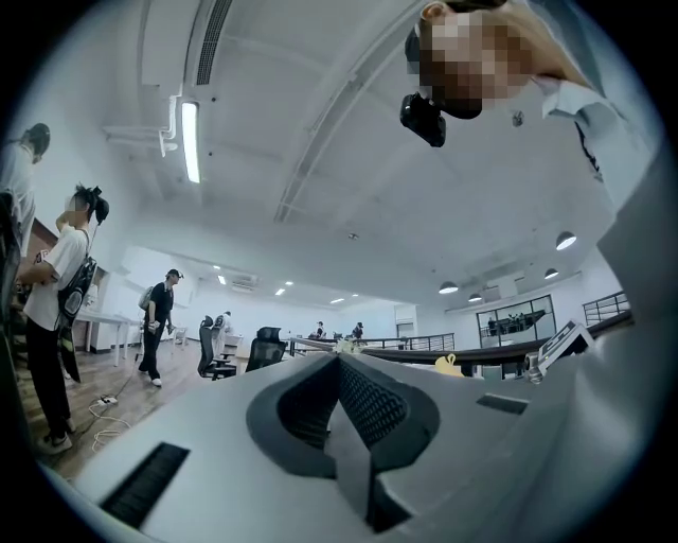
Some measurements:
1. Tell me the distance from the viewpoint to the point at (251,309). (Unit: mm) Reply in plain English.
Along the camera's viewing axis, the point at (251,309) is 5311 mm out.
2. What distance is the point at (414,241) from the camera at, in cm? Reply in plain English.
The point at (414,241) has a depth from the camera of 410.8 cm.
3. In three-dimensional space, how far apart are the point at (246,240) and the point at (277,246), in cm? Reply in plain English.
The segment joining the point at (246,240) and the point at (277,246) has a length of 61.8 cm.
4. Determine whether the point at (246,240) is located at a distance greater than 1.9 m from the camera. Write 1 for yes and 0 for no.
1
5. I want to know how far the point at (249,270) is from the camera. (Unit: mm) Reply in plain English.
Looking through the camera, the point at (249,270) is about 2729 mm away.
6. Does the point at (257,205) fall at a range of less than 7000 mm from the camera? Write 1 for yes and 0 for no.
1
